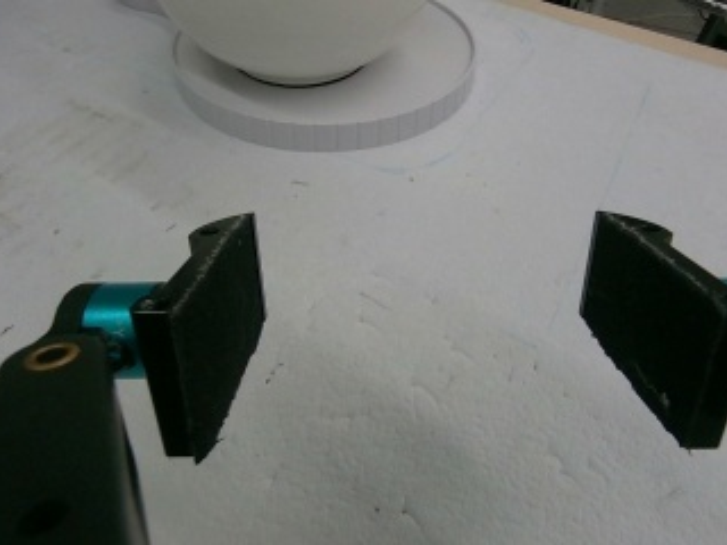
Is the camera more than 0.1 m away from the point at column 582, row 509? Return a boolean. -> True
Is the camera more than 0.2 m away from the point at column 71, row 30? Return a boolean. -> True
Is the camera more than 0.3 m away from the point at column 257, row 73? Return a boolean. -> False
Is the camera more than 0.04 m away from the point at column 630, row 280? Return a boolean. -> True
